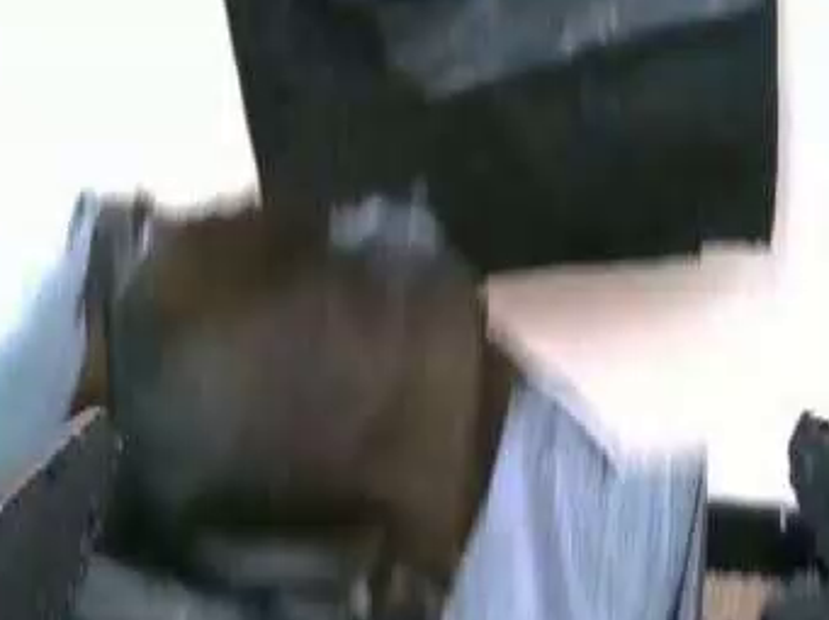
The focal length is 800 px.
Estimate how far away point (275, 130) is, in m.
0.545
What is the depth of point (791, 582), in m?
0.593
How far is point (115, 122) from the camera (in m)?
0.682
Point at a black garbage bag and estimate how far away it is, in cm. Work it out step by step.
Position in the image: (514, 20)
Opposite edges: (237, 52), (774, 52)
Apparent size = 774 − 237 = 537 px
Actual size ≈ 32.5 cm
Depth = focal length × actual size ÷ apparent size = 800 × 32.5 ÷ 537 = 48.4 cm
